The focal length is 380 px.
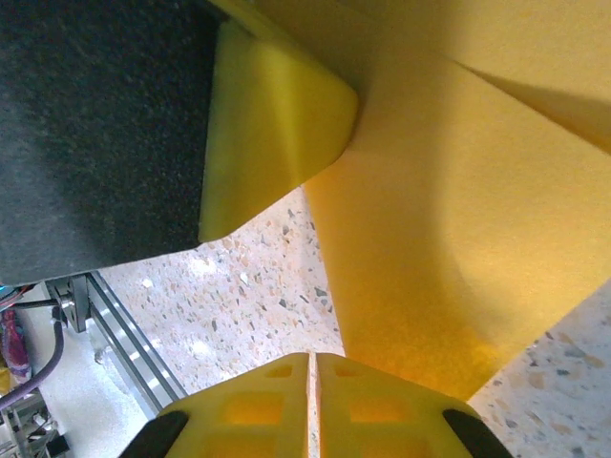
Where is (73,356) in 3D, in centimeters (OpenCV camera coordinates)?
(-23.4, 12.4, 37.2)

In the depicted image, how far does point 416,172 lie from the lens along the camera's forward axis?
7.5 cm

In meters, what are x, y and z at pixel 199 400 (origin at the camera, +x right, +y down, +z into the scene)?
(-0.020, 0.030, 0.067)

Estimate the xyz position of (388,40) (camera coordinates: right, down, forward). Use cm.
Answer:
(1.6, -3.7, 7.2)

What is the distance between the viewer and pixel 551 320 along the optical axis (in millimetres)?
64

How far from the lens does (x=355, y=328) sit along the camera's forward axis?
0.10 meters

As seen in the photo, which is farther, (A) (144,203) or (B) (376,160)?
(B) (376,160)

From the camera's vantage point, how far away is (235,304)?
136 millimetres

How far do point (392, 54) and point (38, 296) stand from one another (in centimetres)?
42.2

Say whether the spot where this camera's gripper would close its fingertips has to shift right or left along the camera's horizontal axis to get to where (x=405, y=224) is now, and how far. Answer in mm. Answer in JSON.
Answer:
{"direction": "right", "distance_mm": 20}

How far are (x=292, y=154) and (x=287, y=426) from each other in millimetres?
45

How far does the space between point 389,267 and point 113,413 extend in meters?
0.33

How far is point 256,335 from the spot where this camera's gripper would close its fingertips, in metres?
0.04

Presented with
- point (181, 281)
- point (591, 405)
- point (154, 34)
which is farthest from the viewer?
point (181, 281)

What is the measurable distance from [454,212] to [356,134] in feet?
0.09

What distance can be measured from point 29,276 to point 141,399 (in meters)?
0.23

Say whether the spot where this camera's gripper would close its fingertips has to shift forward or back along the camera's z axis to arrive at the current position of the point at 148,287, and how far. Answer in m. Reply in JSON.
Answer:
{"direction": "forward", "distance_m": 0.098}

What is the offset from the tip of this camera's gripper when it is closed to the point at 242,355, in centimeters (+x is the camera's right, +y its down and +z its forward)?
(-2.6, 1.2, 4.9)

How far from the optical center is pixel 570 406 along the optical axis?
0.216 feet

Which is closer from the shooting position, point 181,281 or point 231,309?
point 231,309

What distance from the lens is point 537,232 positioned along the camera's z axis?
0.205 ft

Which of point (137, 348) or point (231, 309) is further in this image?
point (137, 348)

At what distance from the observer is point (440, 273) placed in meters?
0.08

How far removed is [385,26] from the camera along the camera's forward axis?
72 millimetres

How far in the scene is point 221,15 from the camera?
0.04m

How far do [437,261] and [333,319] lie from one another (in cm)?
3.7

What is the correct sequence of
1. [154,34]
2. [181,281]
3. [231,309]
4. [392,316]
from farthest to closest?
[181,281]
[231,309]
[392,316]
[154,34]
